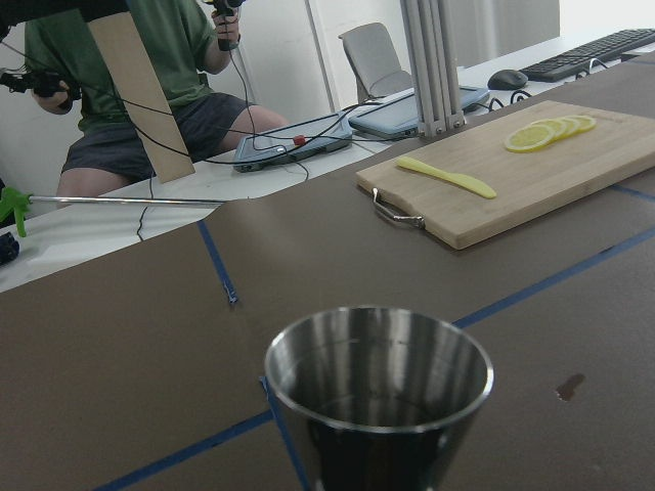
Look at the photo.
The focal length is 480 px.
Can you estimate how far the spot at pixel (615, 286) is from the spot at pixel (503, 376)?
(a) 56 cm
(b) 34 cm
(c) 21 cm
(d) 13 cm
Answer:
(d)
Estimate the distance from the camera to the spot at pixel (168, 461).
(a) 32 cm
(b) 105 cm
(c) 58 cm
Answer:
(a)
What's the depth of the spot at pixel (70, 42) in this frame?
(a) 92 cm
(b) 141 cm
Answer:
(b)
